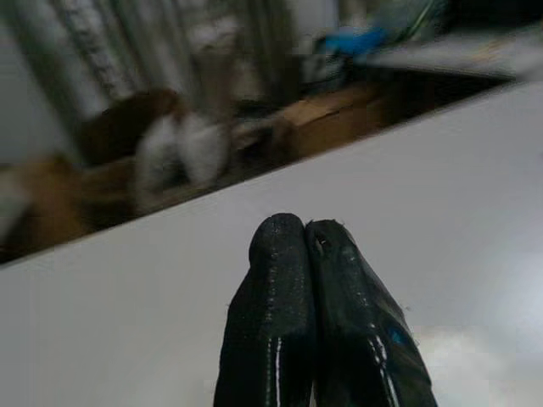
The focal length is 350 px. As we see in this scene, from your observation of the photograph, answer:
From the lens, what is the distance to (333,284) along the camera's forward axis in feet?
0.218

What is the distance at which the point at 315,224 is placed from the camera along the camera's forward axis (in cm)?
9.2

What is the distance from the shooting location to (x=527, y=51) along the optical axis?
2.938 feet

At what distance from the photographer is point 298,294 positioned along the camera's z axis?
6.3 centimetres
